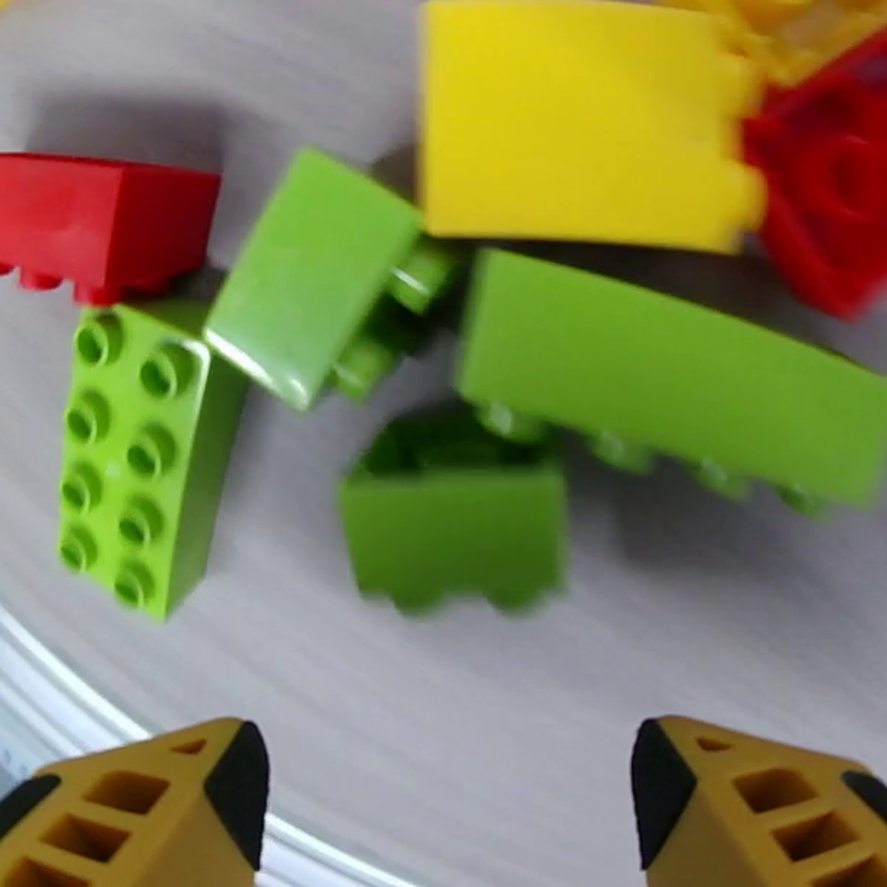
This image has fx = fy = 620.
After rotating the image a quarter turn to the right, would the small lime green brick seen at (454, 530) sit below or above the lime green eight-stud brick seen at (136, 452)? Below
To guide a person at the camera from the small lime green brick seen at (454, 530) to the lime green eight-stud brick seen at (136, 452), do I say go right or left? Left
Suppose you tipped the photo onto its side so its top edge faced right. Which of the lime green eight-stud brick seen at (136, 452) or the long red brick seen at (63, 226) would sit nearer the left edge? The lime green eight-stud brick
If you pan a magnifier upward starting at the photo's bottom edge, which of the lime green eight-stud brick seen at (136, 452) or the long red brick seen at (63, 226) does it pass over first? The lime green eight-stud brick
